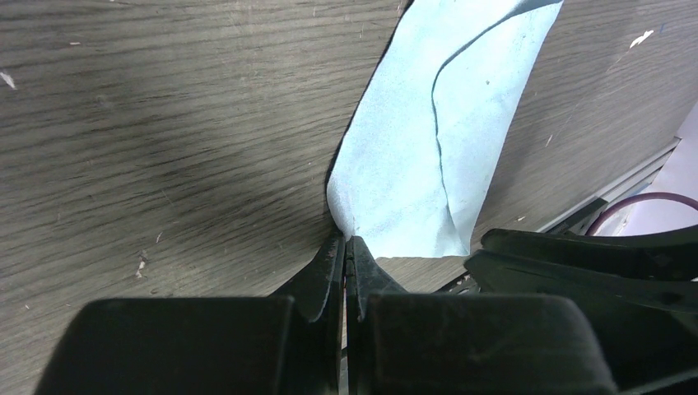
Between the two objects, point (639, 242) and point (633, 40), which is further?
point (633, 40)

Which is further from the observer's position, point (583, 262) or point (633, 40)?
point (633, 40)

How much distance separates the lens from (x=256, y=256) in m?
0.129

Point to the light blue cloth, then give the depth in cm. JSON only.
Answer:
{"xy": [412, 164], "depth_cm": 15.2}

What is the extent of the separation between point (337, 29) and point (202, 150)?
51 mm

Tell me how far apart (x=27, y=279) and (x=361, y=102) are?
0.104 metres

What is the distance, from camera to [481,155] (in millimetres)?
177

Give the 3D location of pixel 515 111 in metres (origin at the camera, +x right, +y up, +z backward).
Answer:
(0.087, 0.046, -0.184)

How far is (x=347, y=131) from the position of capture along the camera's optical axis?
123mm

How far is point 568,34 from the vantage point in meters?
0.176

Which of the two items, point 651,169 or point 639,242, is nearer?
point 639,242

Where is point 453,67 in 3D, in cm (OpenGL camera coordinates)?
(4.0, 5.1, -13.5)

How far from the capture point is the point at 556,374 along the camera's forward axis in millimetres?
30

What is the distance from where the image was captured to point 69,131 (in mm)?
76

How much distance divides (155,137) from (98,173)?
15 mm

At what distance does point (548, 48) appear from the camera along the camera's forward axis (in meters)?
0.171

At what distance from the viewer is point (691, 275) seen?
16.7cm

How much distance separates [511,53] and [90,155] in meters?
0.156
